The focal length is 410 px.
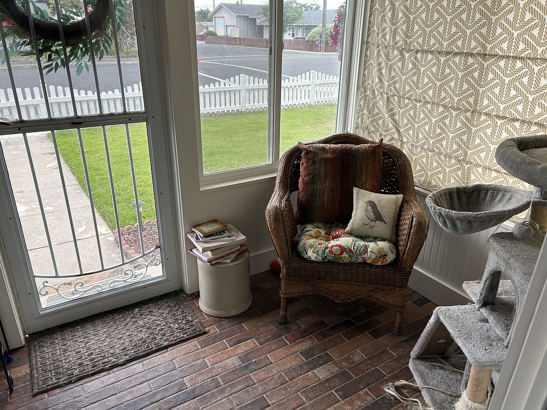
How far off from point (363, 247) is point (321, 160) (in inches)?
23.1

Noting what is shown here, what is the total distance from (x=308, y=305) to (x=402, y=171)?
992 mm

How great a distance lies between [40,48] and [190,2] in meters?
0.76

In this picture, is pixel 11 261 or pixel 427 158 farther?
pixel 427 158

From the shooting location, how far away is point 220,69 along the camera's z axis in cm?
236

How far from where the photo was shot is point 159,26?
2.09 m

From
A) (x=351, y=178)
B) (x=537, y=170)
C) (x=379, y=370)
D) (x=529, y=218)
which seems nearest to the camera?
(x=537, y=170)

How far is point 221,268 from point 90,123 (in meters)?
1.03

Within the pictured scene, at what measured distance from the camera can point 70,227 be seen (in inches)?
86.3

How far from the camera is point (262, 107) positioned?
2.59 m

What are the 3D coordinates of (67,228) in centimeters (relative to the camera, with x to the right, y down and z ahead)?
(-111, 13, 218)

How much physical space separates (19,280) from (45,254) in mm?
183

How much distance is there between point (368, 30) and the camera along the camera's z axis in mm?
2713

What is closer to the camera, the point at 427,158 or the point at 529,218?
the point at 529,218

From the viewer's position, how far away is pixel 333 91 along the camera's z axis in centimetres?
289

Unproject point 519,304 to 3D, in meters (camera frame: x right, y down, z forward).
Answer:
(0.81, 0.33, 1.33)

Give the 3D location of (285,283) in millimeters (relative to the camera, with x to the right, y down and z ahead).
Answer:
(69, 438, 2266)

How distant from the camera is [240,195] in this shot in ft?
8.58

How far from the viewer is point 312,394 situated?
1896 millimetres

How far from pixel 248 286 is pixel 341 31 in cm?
182

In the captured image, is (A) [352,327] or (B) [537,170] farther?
(A) [352,327]

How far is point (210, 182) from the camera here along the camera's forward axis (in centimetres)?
254

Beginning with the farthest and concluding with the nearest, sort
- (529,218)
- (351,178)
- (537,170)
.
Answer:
(351,178), (529,218), (537,170)
